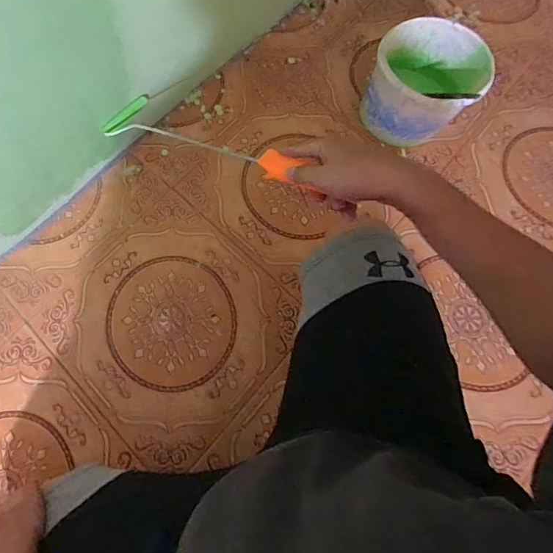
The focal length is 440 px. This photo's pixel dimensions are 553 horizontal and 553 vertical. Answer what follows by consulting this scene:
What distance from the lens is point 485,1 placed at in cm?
115.8

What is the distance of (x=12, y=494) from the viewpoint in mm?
768

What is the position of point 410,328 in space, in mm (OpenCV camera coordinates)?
(162, 57, 645)

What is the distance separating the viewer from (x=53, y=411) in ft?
2.622

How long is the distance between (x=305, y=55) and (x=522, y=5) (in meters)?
0.586

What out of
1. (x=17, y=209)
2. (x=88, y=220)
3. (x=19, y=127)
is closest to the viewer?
(x=19, y=127)

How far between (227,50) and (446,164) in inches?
22.19

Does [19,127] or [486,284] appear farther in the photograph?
[19,127]

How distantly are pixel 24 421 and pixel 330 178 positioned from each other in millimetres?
705

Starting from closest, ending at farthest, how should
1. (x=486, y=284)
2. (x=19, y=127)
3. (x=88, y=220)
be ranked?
1. (x=486, y=284)
2. (x=19, y=127)
3. (x=88, y=220)

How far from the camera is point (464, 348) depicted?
93.8 centimetres

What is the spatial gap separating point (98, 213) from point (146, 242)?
0.127m

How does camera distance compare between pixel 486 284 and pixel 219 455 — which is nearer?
pixel 486 284

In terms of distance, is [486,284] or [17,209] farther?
[17,209]

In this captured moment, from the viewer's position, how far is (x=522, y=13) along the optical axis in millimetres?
1167

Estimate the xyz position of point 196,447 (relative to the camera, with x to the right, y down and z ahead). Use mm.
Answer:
(-150, 286, 833)

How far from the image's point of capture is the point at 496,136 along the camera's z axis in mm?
1067

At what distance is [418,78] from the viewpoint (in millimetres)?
1012

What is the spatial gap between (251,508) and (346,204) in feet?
0.972

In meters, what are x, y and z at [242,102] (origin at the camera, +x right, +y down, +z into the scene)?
(-0.081, -0.416, 1.001)

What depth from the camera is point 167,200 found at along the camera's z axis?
0.923m

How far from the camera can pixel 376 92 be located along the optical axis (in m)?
0.921

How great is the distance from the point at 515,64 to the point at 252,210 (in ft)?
2.382
